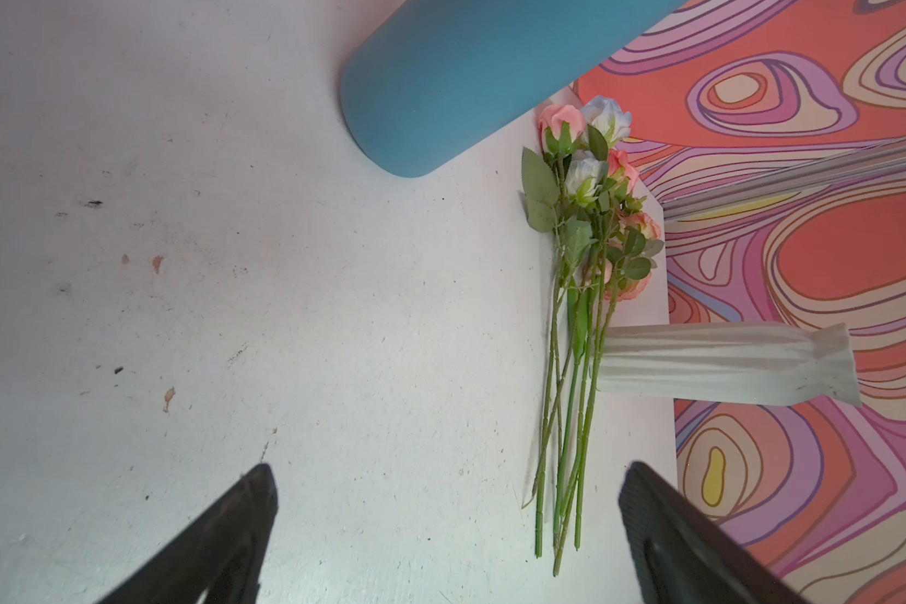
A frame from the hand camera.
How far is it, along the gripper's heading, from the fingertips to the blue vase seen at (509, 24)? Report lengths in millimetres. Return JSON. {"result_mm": 153}
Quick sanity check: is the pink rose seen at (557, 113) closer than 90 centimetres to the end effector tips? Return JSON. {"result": true}
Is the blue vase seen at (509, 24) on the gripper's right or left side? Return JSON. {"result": "right"}
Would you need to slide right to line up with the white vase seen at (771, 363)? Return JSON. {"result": true}
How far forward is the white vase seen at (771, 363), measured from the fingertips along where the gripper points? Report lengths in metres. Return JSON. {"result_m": 0.216}
